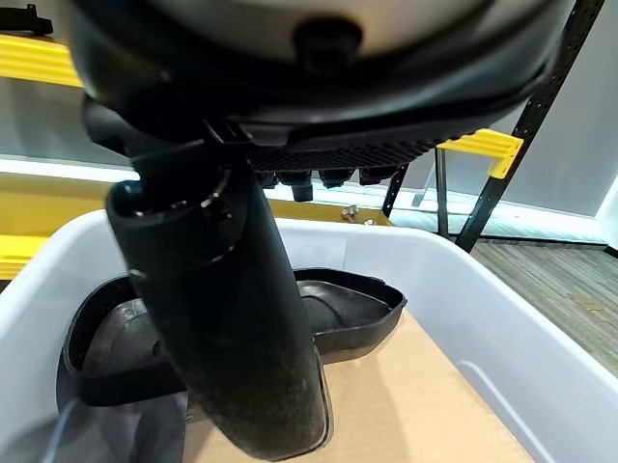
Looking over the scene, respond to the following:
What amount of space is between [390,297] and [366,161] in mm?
296

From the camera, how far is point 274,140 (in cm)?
5.5

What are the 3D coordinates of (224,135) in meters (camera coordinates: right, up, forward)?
(-0.015, 0.019, 0.054)

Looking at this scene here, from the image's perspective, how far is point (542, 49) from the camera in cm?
4.5

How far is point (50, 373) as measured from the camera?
222 millimetres

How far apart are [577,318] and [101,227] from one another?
55.11 inches

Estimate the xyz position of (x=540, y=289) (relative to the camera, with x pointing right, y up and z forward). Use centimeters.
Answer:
(92.2, -20.0, 114.0)

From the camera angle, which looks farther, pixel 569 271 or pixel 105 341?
pixel 569 271

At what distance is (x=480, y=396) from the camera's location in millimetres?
262

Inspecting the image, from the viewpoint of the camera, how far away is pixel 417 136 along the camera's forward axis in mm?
57

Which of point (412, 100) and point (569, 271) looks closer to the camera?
point (412, 100)

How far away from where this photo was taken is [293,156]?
63mm

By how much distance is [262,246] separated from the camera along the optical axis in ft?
0.205

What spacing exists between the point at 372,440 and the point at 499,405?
0.125 m

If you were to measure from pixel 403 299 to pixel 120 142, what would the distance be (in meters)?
0.311

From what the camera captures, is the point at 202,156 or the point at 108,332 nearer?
the point at 202,156

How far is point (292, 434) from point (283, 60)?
8.4 centimetres

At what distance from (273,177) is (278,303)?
4.4 cm

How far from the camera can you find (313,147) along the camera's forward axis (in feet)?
0.189

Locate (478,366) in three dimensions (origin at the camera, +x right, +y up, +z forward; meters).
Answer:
(0.164, -0.121, 0.276)

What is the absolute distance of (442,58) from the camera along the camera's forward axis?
45mm

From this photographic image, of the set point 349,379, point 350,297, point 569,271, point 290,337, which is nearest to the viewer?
point 290,337

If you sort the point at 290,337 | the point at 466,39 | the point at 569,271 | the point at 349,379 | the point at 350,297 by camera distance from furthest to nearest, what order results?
the point at 569,271 > the point at 350,297 > the point at 349,379 > the point at 290,337 > the point at 466,39
